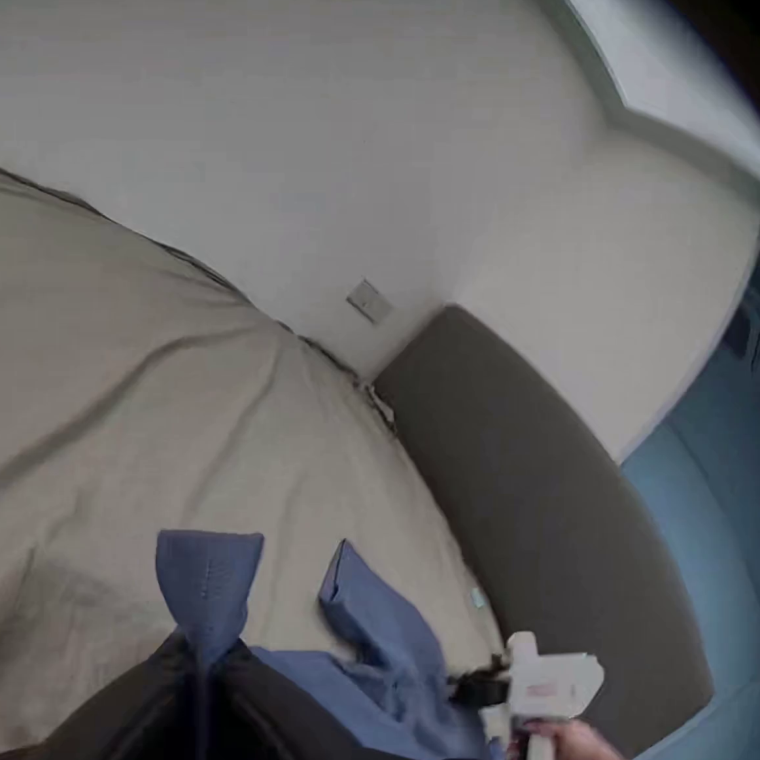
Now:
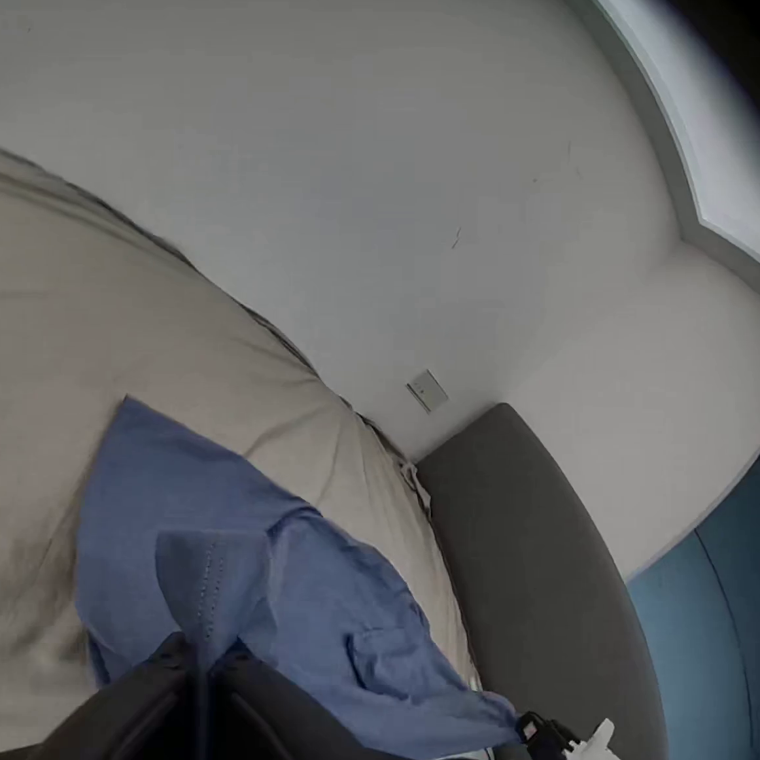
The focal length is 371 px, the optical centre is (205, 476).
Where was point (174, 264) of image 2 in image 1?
[79, 213]
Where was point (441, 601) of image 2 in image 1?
[423, 510]
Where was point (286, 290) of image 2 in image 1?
[201, 219]
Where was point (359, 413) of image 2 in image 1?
[301, 335]
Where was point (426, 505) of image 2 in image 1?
[390, 421]
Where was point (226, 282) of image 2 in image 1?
[137, 224]
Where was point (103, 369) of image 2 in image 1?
out of view
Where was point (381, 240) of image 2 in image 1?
[291, 153]
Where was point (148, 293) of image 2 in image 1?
[44, 235]
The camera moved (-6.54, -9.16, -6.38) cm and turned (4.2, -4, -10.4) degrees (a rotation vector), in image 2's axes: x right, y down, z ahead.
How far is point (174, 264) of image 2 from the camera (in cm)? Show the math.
Same point in image 1: (79, 213)
Lens distortion: too large to triangulate
Depth by eye ≈ 91.0 cm
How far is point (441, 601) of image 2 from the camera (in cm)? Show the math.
Same point in image 1: (423, 510)
Lens distortion: too large to triangulate
Depth by eye ≈ 82.9 cm
